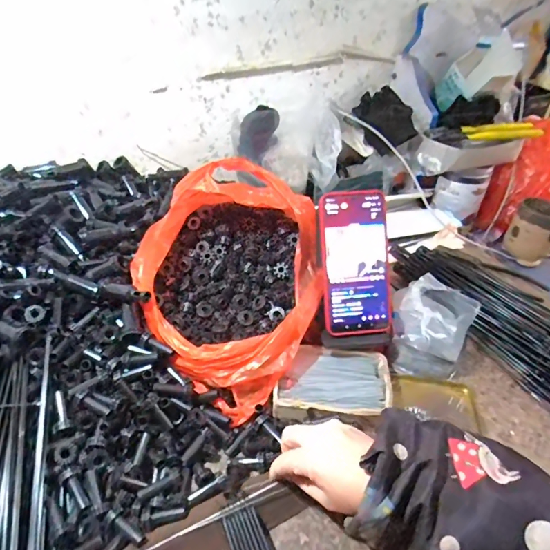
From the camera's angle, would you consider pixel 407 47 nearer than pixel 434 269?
No

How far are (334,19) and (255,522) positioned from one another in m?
0.741

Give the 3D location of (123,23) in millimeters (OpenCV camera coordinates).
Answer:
(-212, -352, 577)

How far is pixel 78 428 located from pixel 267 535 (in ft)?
0.663

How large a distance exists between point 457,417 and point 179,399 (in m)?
0.311

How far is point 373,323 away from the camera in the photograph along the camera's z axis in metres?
0.484

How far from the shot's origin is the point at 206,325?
0.484m

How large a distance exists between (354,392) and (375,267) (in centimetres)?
14.5

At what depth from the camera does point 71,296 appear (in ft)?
1.561

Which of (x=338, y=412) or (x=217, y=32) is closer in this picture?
(x=338, y=412)

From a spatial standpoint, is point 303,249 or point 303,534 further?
point 303,249

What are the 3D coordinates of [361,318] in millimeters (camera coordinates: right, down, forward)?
(101, 51, 481)

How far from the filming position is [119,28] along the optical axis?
580 mm

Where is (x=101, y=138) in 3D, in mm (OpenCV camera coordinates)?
(-270, -213, 642)

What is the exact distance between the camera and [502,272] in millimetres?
673

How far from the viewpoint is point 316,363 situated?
486 mm

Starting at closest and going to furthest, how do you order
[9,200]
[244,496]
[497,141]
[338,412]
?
[244,496]
[338,412]
[9,200]
[497,141]

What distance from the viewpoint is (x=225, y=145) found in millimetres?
745

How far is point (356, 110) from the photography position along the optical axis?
31.72 inches

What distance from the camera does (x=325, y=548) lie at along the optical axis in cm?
36.5

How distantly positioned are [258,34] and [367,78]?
9.44 inches

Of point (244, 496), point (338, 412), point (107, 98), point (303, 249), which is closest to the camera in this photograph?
point (244, 496)

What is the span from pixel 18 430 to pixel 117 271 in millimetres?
189
